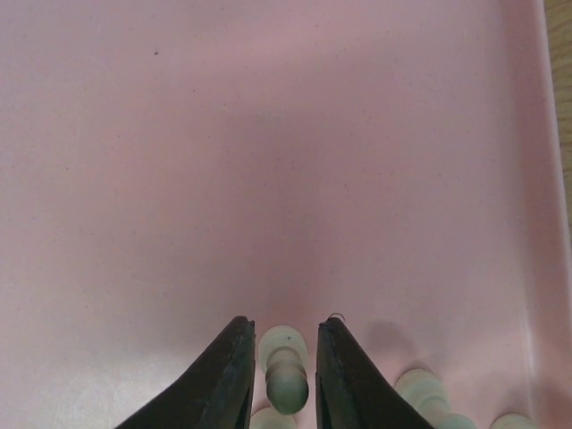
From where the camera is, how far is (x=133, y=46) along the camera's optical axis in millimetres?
104

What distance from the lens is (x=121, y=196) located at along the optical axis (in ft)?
0.348

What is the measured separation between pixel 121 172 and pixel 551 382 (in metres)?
0.157

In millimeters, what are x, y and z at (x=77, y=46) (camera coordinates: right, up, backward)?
(-62, 50, -103)

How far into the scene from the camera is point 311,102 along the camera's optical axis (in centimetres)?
10.8

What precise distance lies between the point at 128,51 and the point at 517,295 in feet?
0.481

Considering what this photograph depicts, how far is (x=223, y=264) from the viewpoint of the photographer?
0.109 metres

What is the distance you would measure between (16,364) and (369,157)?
127mm

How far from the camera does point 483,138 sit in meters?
0.113

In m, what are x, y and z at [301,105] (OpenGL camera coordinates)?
(0.005, 0.033, -0.108)

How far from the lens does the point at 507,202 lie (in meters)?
0.114

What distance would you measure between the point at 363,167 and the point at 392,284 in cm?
3.9

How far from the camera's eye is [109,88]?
4.10 inches

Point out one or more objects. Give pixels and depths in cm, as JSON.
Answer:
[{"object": "pink rectangular tray", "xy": [268, 134], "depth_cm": 10.8}]

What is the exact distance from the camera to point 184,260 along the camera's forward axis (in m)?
0.108
